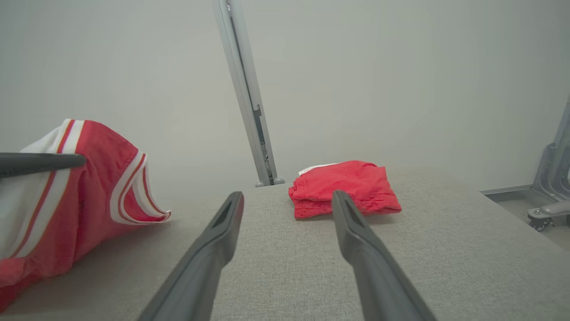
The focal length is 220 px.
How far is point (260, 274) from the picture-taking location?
262 mm

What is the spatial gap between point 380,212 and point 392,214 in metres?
0.044

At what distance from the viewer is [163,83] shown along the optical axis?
2.200 feet

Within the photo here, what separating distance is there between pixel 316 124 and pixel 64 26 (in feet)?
2.627

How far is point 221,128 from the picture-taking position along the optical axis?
2.398ft

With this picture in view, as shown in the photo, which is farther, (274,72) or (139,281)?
(274,72)

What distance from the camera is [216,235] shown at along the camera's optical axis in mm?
79

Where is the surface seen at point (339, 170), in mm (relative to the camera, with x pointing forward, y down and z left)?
(386, -14, -96)

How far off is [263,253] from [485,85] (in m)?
0.845

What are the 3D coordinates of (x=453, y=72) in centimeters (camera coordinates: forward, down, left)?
(64.6, -32.2, -51.3)

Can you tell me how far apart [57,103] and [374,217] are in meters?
1.013

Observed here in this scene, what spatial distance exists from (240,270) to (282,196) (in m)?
0.188

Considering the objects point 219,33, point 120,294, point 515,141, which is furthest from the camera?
point 515,141

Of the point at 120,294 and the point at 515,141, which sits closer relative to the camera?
the point at 120,294

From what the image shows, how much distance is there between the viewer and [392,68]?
64.8 centimetres

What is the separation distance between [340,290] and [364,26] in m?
0.679

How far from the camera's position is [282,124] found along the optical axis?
73.2 centimetres

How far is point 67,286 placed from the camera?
11.45 inches

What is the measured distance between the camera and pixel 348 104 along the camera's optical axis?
2.289 feet

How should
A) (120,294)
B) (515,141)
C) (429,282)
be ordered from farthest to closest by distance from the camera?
(515,141) > (120,294) > (429,282)

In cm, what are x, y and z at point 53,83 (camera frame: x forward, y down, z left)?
(66.9, -30.5, 74.1)

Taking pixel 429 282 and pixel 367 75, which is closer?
pixel 429 282

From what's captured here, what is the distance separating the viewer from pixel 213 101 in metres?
0.694
